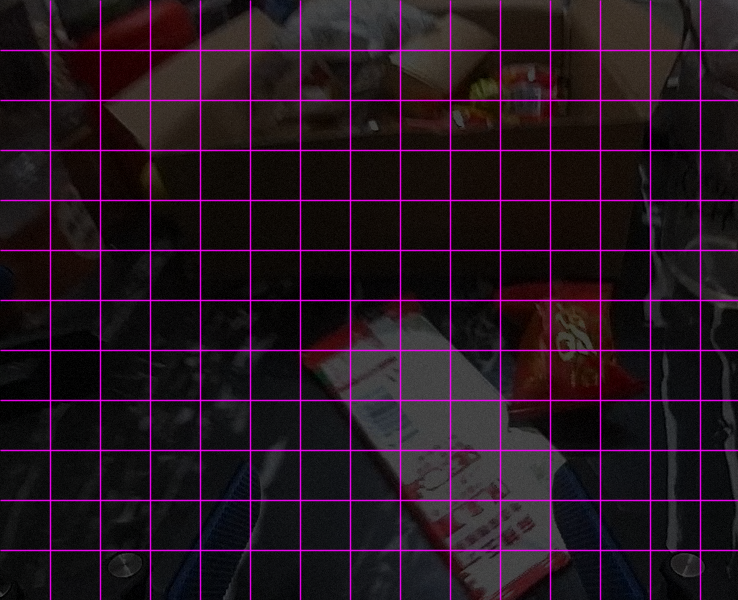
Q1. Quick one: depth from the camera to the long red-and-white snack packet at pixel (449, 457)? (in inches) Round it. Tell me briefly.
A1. Estimated at 7 inches.

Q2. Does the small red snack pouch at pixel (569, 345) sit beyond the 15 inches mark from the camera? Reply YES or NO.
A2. NO

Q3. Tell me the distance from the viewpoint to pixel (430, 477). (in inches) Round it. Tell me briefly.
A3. Close to 6 inches.

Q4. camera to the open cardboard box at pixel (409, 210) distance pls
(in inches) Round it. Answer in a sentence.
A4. It's 9 inches away.

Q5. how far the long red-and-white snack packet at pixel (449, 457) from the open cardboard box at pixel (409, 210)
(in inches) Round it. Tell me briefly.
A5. About 4 inches.

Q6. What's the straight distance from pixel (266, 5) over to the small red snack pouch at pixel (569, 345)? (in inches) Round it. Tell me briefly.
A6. Around 15 inches, point to point.

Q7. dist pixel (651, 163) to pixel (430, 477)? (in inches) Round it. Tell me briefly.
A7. Around 11 inches.

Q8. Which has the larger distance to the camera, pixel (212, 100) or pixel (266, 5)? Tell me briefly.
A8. pixel (266, 5)

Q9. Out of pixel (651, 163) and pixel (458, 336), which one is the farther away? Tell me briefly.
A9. Probably pixel (651, 163).

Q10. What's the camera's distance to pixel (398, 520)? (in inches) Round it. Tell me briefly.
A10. 6 inches.

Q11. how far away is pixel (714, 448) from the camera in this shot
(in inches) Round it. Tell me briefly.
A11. 6 inches from the camera.

